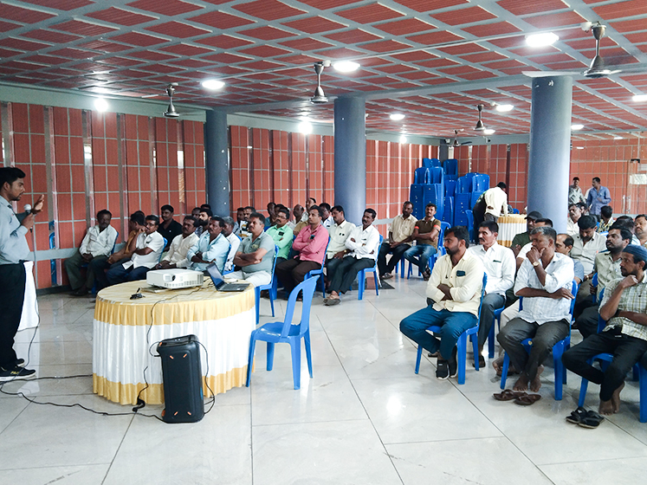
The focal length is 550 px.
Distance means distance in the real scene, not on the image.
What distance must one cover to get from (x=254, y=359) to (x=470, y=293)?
212 centimetres

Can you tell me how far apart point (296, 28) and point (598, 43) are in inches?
117

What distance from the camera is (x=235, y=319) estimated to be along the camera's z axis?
4.34m

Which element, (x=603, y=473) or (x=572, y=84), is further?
(x=572, y=84)

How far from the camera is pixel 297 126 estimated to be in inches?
524

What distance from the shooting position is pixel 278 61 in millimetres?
6808

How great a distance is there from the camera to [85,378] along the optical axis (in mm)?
4832

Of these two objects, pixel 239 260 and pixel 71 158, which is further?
pixel 71 158

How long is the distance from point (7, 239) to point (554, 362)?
4695mm

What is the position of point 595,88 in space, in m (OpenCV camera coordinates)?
(4.29, -2.43, 8.52)

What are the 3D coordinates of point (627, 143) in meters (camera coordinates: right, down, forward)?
(9.60, -3.13, 17.03)

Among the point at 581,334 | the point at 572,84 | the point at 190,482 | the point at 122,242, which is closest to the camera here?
the point at 190,482

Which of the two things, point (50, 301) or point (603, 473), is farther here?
point (50, 301)

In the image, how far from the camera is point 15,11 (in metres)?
4.85

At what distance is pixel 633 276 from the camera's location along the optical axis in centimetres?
401

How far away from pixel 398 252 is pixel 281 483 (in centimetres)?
652

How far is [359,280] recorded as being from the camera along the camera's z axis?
319 inches

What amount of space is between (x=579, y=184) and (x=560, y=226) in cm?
1156

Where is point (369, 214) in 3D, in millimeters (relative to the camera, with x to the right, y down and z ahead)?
(725, -444, 8582)

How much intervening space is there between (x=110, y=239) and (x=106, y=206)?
908 millimetres

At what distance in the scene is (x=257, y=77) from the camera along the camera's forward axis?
7.80 meters

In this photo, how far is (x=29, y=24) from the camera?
5248mm

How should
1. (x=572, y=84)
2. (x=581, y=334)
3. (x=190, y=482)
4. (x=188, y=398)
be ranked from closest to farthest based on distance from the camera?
(x=190, y=482) < (x=188, y=398) < (x=581, y=334) < (x=572, y=84)
